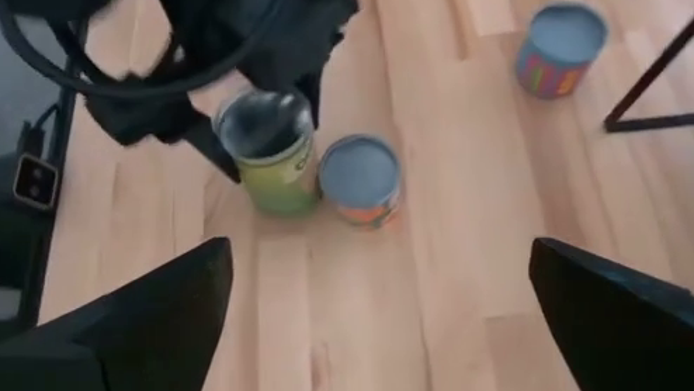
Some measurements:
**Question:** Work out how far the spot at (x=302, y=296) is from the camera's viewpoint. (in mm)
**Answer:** ~386 millimetres

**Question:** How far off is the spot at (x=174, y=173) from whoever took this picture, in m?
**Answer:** ~0.437 metres

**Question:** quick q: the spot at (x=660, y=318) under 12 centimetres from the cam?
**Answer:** yes

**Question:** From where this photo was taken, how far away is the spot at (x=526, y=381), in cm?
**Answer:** ~34.7 centimetres

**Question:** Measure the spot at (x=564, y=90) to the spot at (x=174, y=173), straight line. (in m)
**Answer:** ~0.370 metres

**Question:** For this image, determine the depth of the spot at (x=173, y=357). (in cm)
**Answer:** ~7.8 centimetres

